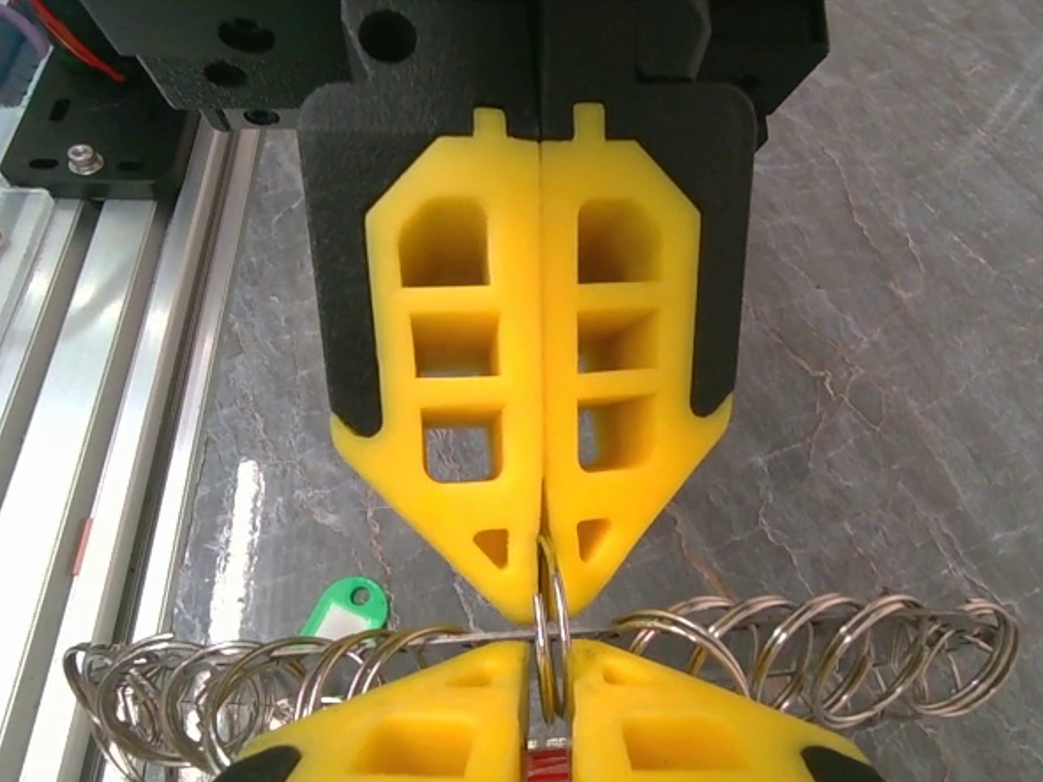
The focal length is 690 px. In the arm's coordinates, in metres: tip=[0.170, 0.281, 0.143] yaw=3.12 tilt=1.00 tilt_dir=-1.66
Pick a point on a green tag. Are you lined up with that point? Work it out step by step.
Green tag: at (352, 606)
Spot straight below the gripper: (507, 759)
Offset right in the image ≈ -0.051 m
Offset up in the image ≈ 0.043 m
Image right, in the arm's axes = (cos(yaw), sin(yaw)) = (cos(3.12), sin(3.12)) = (-1.000, 0.022)
Image up, in the arm's axes = (-sin(yaw), cos(yaw)) = (-0.022, -1.000)
Move = offset right × image right + offset up × image up = -0.051 × (-1.000, 0.022) + 0.043 × (-0.022, -1.000) = (0.050, -0.044) m
Target = tip + move = (0.170, 0.281) + (0.050, -0.044) = (0.220, 0.237) m
Distance to move = √(0.050² + (-0.044)²) = 0.067 m
Lined up (within 0.02 m)? 0.067 ≥ 0.02, so no
